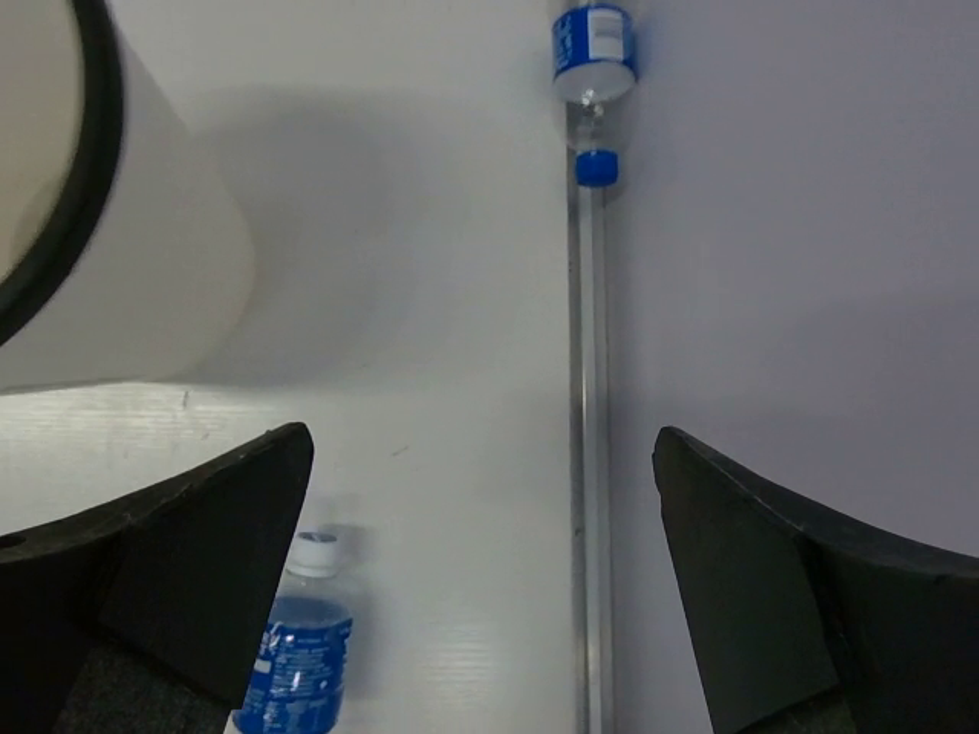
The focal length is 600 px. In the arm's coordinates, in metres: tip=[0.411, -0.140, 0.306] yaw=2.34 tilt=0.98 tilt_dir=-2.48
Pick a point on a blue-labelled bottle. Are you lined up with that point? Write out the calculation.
Blue-labelled bottle: pixel (592, 34)
Spot straight below the gripper: (432, 428)
Gap right in the picture ≈ 0.098 m
Gap up in the picture ≈ 0.262 m
Picture right, in the arm's axes = (cos(yaw), sin(yaw)) = (cos(2.34), sin(2.34)) = (-0.696, 0.718)
Picture up, in the arm's axes = (-sin(yaw), cos(yaw)) = (-0.718, -0.696)
Move = gap right · picture right + gap up · picture up = 0.098 · (-0.696, 0.718) + 0.262 · (-0.718, -0.696) = (-0.256, -0.112) m
New position = tip + move = (0.411, -0.140) + (-0.256, -0.112) = (0.155, -0.252) m
Distance to move = √((-0.256)² + (-0.112)²) = 0.279 m
Lined up (within 0.02 m)? 0.279 ≥ 0.02, so no
